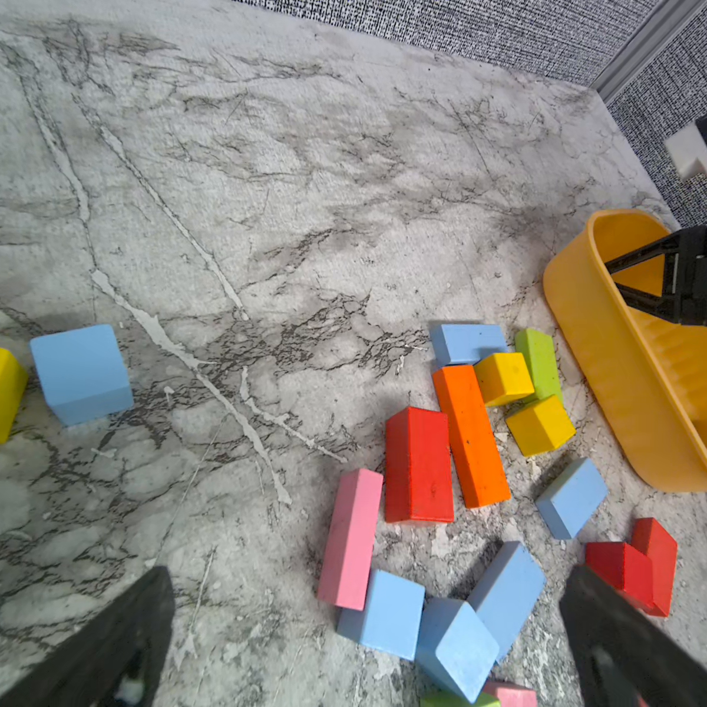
the yellow cube at pixel 500,372 offset from gripper (L/R): Right 9.4 cm.
lateral correction for the matte blue cube at pixel 84,376: Left.
forward distance from fingertips along the gripper's pointing direction to the yellow cube at pixel 500,372: 17.4 cm.
end effector to the matte blue cube at pixel 84,376 axial: 8.0 cm.
